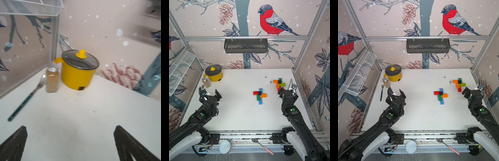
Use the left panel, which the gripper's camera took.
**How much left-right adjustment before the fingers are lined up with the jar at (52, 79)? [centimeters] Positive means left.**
6.7

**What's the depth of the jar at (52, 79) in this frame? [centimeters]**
34.6

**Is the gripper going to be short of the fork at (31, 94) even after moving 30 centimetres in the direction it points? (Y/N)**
N.

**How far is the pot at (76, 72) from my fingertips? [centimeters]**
27.9

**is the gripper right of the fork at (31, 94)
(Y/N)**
Y.

